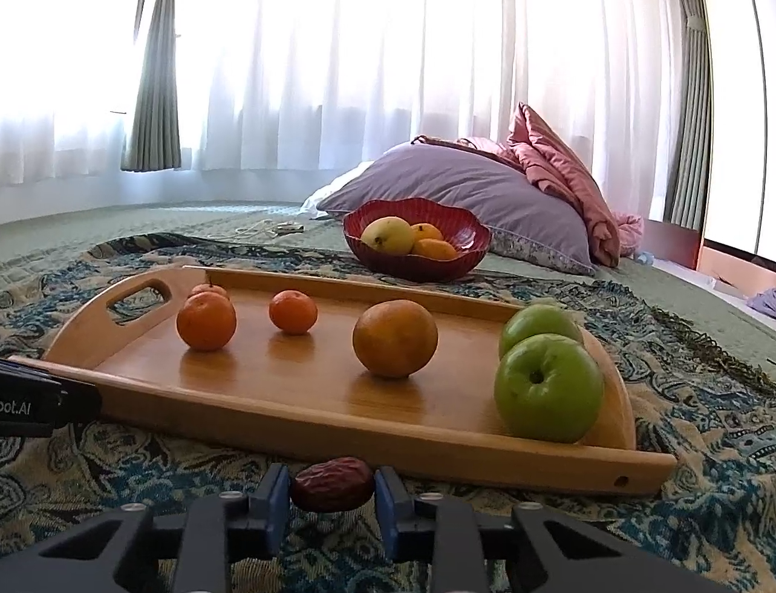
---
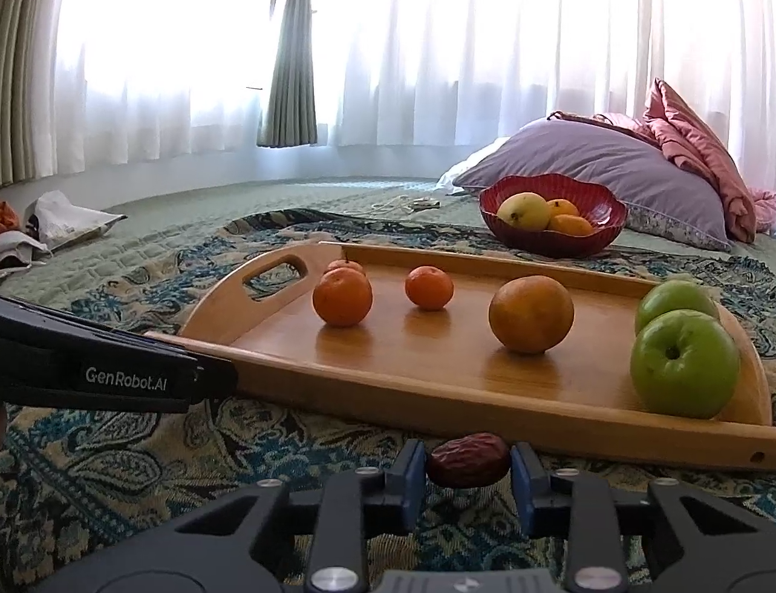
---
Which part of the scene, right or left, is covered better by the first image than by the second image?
right
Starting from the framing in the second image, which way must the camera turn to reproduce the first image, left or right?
right
